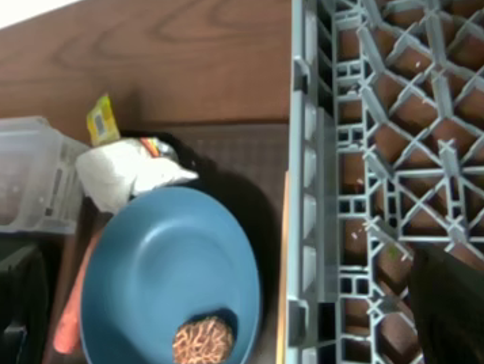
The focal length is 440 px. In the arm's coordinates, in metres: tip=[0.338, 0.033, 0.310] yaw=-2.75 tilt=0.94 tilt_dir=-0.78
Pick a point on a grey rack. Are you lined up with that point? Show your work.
Grey rack: pixel (481, 83)
Where the gripper would land if it went straight down: (419, 303)
Gap right in the image: about 0.078 m
Gap up in the image: about 0.172 m
Image right, in the arm's axes = (cos(yaw), sin(yaw)) = (cos(-2.75), sin(-2.75)) = (-0.924, -0.382)
Image up, in the arm's axes = (-sin(yaw), cos(yaw)) = (0.382, -0.924)
Move = gap right * image right + gap up * image up = 0.078 * (-0.924, -0.382) + 0.172 * (0.382, -0.924) = (-0.006, -0.189) m
Target = tip + move = (0.338, 0.033) + (-0.006, -0.189) = (0.332, -0.156) m
Distance to move = sqrt((-0.006)^2 + (-0.189)^2) = 0.189 m
Lined up (within 0.02 m)? 0.189 >= 0.02, so no
